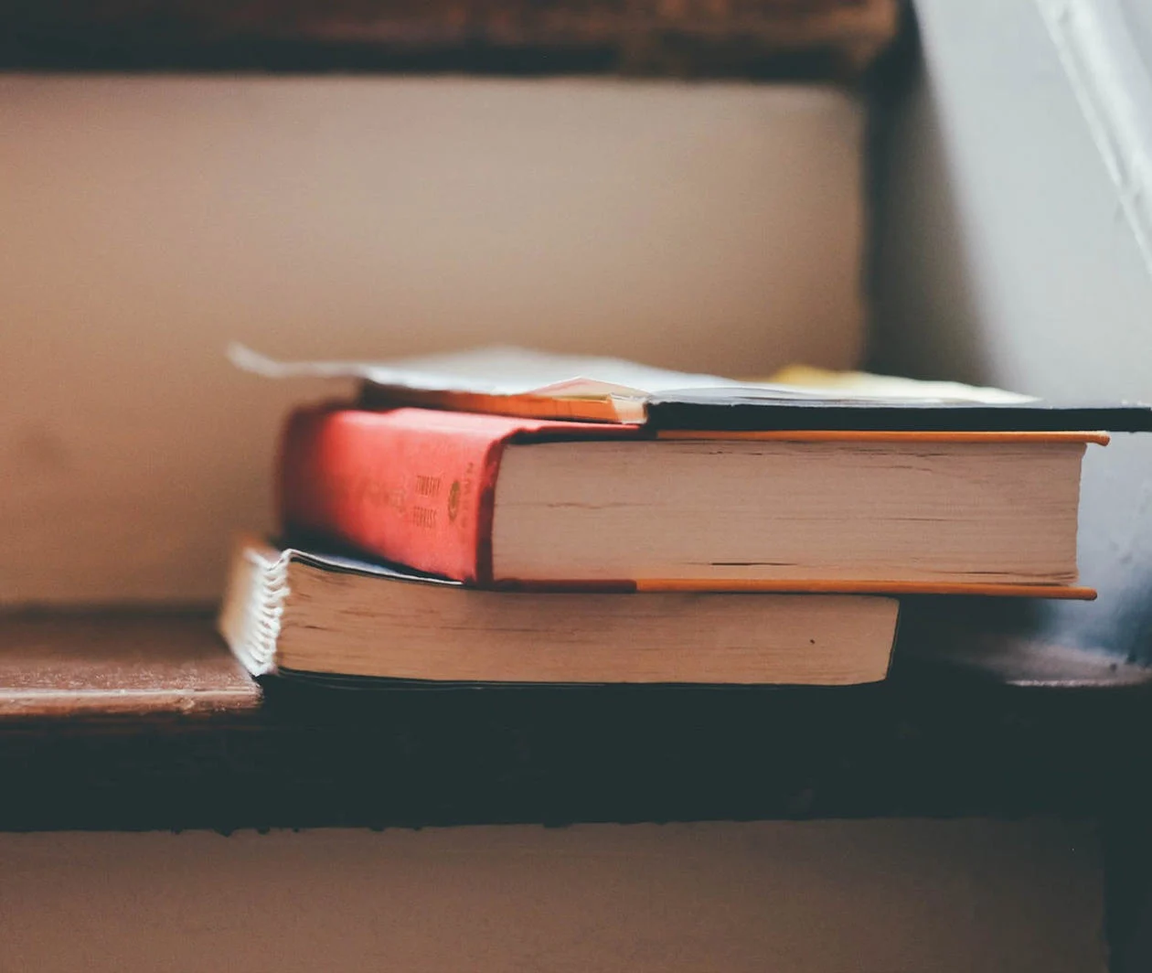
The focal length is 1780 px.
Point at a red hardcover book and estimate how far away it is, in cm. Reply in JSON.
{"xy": [689, 505], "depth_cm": 42.6}
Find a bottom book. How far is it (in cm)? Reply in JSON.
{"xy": [537, 629], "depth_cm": 43.0}
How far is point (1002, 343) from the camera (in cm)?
53.9
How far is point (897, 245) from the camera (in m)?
0.613
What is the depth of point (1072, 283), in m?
0.498
